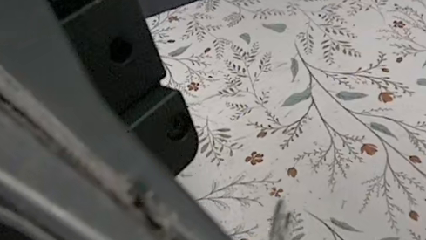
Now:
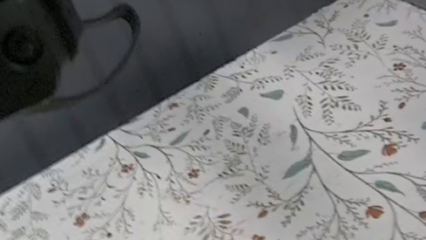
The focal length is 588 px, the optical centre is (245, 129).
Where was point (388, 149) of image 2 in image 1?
[385, 97]
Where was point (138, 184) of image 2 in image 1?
hidden
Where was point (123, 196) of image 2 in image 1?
hidden
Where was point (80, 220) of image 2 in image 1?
hidden
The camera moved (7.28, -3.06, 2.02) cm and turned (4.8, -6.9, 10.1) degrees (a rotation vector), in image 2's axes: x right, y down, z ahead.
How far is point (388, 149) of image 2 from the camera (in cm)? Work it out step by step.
Match in image 1: (385, 97)
Lens distortion: small
Without the rotation = (385, 97) rotated by (-4.8, 6.9, -10.1) degrees = (458, 115)
Parallax in x = 458 - 388 = 70 px
Pixels from centre = 458 - 245 = 213 px
Depth = (focal length × move right - pixels from centre × move ahead) / parallax = (588 × 7.28 - 213 × 2.02) / 70 = (4280.64 - 430.26) / 70 = 3850.38 / 70 = 55.0 cm
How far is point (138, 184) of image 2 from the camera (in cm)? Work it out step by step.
Match in image 1: hidden, so can't triangulate
Estimated depth ≈ 63.5 cm
